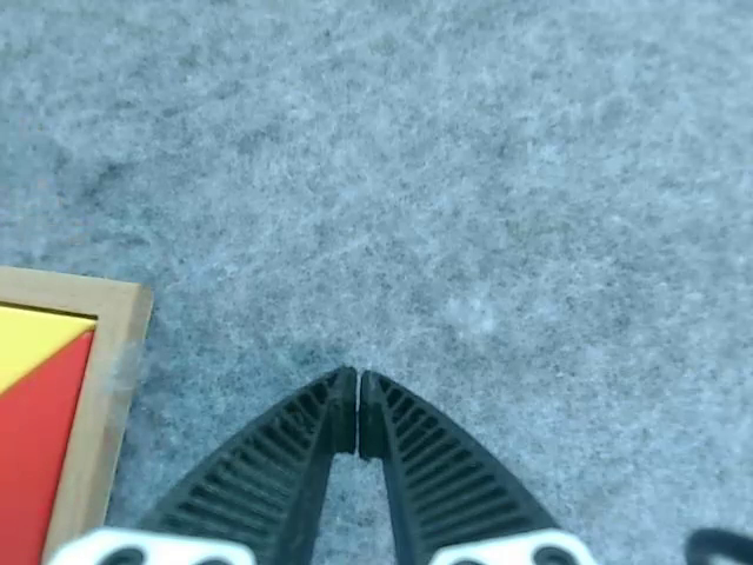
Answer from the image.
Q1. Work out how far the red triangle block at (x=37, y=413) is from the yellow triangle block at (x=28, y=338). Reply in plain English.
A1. From the red triangle block at (x=37, y=413) to the yellow triangle block at (x=28, y=338) it is 0.020 m.

